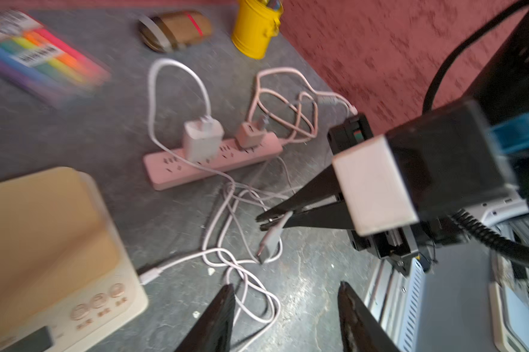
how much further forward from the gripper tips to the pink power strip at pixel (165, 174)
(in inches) 7.5 inches.
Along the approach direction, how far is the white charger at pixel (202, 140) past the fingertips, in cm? 20.0 centimetres.
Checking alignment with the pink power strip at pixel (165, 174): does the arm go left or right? Left.
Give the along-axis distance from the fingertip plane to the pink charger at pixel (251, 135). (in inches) 10.1 inches.
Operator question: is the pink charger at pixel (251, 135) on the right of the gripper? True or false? False.
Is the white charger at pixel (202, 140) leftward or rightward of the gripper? Left.
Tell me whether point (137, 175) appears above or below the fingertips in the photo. Above.
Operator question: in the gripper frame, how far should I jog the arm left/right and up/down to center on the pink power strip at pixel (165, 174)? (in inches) 6.6 inches to the left, 1.3 inches down.
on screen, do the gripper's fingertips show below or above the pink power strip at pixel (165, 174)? Below.
